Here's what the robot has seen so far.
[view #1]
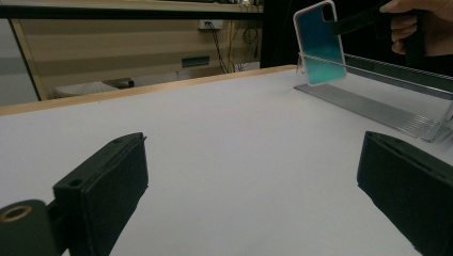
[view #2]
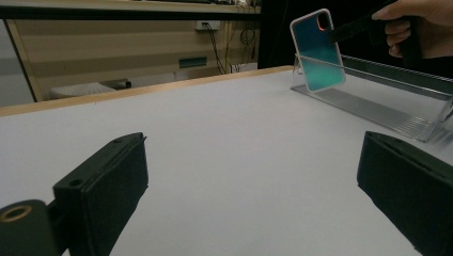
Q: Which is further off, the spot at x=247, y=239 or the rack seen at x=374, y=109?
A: rack seen at x=374, y=109
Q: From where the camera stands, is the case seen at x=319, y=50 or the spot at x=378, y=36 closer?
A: spot at x=378, y=36
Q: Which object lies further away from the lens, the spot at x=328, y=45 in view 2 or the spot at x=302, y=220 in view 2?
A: spot at x=328, y=45 in view 2
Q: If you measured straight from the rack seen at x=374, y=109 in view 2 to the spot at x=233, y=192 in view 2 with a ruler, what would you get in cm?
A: 33.9
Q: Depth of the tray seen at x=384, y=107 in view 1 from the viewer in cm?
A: 42.3
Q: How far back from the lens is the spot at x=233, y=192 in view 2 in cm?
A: 21.9
